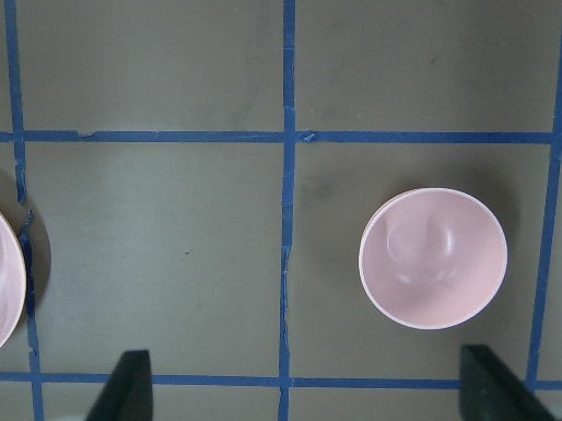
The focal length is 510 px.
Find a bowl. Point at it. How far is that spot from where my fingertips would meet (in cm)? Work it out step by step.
Where the fingertips would meet: at (302, 359), depth ~ 16.0 cm
Bowl: at (433, 248), depth ~ 46.4 cm
Forward = object depth - fingertip depth = 46.4 - 16.0 = 30.4 cm
Right of the fingertips ~ 14.3 cm
Down from the fingertips ~ 0.8 cm
Straight-line distance = sqrt(forward**2 + right**2 + down**2) = sqrt(30.4**2 + 14.3**2 + 0.8**2) = 33.6 cm
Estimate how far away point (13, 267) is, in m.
0.470
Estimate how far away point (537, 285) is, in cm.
47.5
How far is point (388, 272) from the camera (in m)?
0.460
